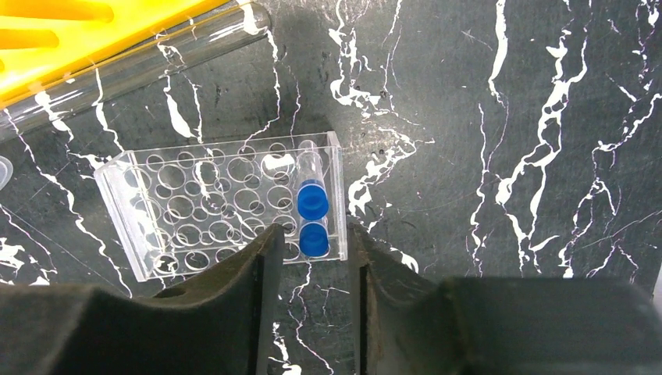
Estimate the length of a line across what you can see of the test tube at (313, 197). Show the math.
Actual size ≈ 1.2 cm
Opposite edges: (297, 199), (327, 197)
Apparent size = √((327 - 297)² + (199 - 197)²) = 30 px
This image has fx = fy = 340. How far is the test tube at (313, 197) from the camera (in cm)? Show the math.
Depth = focal length · actual size / apparent size = 340 · 1.2 / 30 = 13.6 cm
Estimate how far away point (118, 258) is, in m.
0.24
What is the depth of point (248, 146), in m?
0.21
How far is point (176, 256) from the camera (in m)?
0.24
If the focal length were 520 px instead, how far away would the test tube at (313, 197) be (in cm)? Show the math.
Depth = focal length · actual size / apparent size = 520 · 1.2 / 30 = 20.8 cm
